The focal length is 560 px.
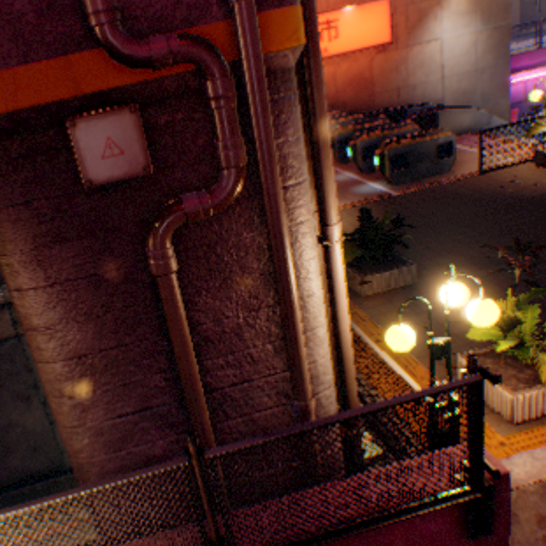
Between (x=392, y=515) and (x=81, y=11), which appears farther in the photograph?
(x=392, y=515)

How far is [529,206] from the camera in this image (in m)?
13.5

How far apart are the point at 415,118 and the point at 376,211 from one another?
6490 millimetres

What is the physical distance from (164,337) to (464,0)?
22786 mm

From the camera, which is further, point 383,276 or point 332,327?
point 383,276

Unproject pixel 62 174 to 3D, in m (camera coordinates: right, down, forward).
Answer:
(-1.84, -0.85, 4.66)

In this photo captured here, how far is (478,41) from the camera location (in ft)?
79.5

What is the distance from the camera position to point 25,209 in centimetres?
466

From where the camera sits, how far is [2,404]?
14.7 meters

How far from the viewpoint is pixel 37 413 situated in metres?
15.1

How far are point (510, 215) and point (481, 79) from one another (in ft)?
45.6

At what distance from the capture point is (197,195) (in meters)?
4.83

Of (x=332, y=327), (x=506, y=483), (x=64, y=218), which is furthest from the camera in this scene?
(x=332, y=327)

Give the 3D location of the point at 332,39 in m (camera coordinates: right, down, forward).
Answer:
(2.11, -8.90, 22.11)

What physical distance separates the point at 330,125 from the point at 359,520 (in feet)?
58.3

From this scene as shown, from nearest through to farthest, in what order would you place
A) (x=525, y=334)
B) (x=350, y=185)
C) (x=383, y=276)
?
(x=525, y=334), (x=383, y=276), (x=350, y=185)

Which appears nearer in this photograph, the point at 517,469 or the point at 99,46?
the point at 99,46

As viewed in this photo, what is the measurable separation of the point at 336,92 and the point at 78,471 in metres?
20.1

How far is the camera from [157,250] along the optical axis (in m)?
4.84

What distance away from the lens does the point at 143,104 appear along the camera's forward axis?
4.69 m

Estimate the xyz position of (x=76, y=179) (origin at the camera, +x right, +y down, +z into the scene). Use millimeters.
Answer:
(-1733, -813, 4716)

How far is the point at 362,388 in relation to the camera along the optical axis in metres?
8.20

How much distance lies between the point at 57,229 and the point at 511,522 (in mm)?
5178
